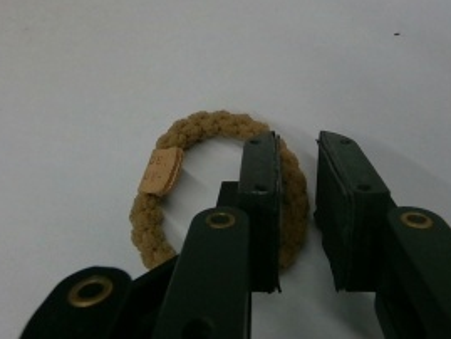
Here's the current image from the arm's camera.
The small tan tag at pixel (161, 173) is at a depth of 12 cm.
